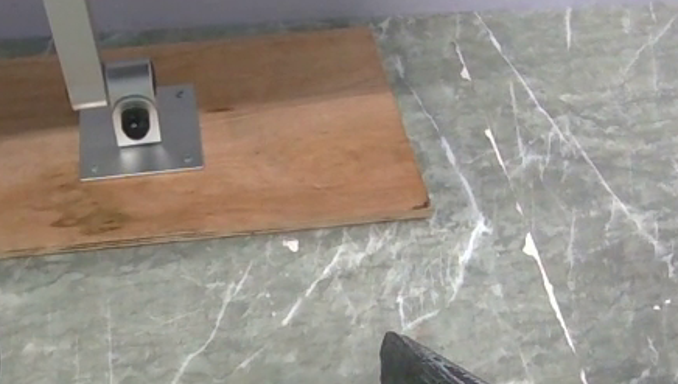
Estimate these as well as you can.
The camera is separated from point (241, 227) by 19.9 inches.
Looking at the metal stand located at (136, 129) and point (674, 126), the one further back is point (674, 126).
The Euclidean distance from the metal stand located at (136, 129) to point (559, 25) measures 17.0 inches.
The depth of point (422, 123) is 24.0 inches.
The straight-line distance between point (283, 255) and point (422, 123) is 7.3 inches.
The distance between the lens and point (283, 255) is 19.8 inches.
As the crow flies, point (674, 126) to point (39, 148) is 21.0 inches.
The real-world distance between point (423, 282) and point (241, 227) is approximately 5.5 inches.
